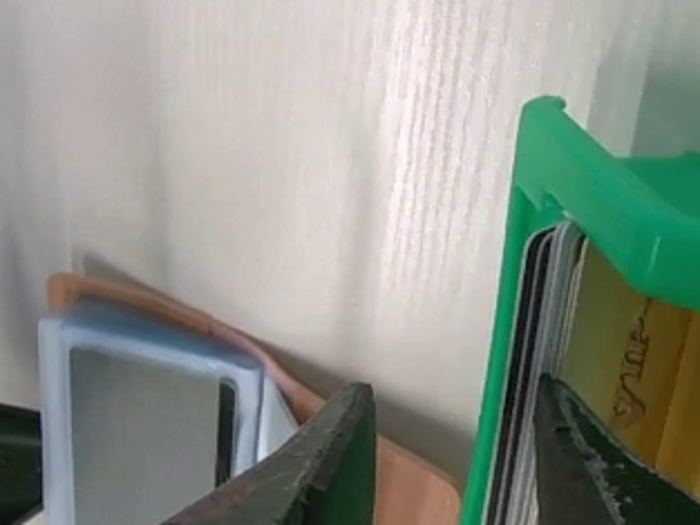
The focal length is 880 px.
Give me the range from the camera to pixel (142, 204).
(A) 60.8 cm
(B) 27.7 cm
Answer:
B
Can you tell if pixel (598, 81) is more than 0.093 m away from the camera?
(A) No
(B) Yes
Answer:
B
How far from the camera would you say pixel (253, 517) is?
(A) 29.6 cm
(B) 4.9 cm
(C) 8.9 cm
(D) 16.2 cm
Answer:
C
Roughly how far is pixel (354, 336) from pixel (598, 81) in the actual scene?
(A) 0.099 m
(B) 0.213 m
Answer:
A
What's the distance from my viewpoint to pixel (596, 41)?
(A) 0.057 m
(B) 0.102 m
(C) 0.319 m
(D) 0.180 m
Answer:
D
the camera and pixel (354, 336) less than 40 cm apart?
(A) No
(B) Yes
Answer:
B
